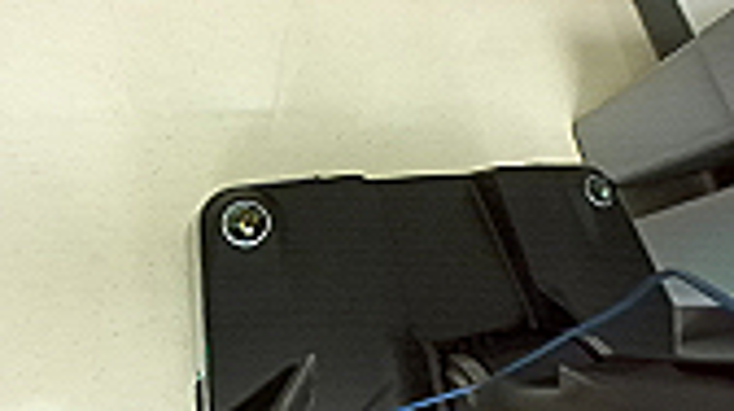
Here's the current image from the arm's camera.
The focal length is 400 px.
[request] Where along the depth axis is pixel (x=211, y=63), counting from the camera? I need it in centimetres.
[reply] 82.4
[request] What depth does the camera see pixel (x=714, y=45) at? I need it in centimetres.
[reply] 77.5
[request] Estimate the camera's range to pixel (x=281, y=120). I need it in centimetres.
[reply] 83.4
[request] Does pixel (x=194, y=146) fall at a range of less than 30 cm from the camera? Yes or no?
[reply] no
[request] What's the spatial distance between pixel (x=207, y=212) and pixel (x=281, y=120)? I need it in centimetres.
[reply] 42.4
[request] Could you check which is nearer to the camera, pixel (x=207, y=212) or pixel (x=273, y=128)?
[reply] pixel (x=207, y=212)
